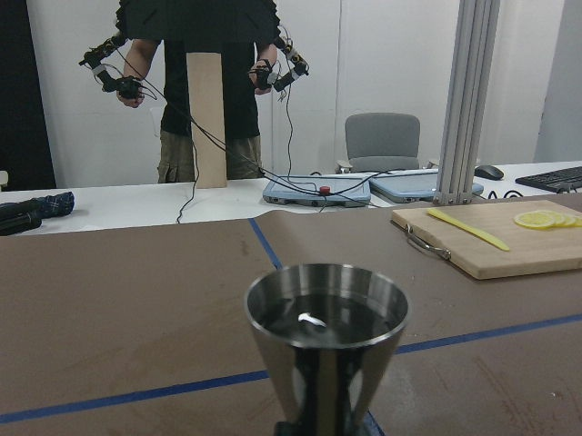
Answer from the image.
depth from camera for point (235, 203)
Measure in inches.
Roughly 45 inches.
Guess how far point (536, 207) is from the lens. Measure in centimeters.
Point (536, 207) sits about 75 centimeters away.
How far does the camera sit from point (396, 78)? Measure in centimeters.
276 centimeters, roughly.
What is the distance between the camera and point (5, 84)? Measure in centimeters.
It's roughly 204 centimeters from the lens.
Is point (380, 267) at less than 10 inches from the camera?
No.
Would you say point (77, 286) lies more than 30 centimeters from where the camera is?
Yes.
